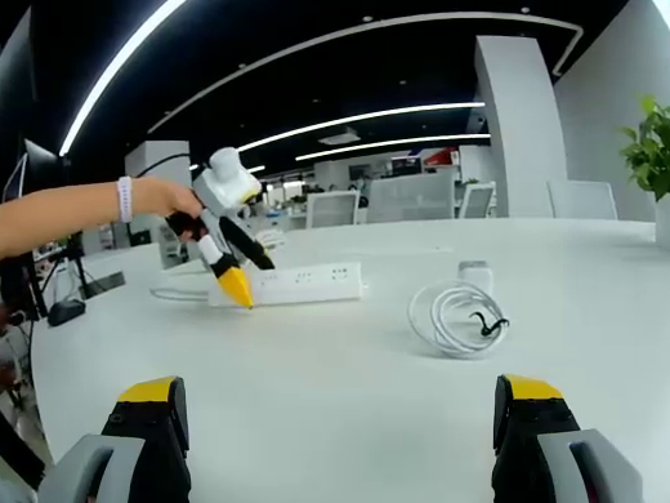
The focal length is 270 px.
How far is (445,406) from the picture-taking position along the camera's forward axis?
0.132 m

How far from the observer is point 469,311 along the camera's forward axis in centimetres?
25.4

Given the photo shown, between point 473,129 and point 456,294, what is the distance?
5.076 meters

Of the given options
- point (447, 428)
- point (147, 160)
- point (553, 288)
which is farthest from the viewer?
point (147, 160)

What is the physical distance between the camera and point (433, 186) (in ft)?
3.954

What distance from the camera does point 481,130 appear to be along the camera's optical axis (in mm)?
4065

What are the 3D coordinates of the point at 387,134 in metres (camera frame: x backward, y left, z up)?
(-4.545, -0.933, 2.119)

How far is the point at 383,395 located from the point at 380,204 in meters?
1.256

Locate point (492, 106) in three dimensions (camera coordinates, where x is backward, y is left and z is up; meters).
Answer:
(-2.245, -1.671, 1.571)

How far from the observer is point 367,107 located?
13.128ft

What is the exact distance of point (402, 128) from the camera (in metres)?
4.449

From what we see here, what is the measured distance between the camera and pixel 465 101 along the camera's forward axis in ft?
11.533

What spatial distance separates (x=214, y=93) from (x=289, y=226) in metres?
2.294

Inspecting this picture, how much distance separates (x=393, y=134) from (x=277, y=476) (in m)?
5.062

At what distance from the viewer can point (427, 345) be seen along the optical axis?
0.209 metres

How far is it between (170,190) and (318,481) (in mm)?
364

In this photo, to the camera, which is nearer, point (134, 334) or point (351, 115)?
point (134, 334)

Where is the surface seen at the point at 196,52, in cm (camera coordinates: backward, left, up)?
(-204.3, 148.6, 214.8)

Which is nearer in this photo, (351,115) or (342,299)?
(342,299)

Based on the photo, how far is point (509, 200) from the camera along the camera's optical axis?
7.387 feet

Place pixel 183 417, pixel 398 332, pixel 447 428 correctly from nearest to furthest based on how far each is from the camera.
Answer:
pixel 183 417, pixel 447 428, pixel 398 332

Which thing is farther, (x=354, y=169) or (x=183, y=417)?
(x=354, y=169)

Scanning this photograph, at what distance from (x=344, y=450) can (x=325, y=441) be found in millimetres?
13
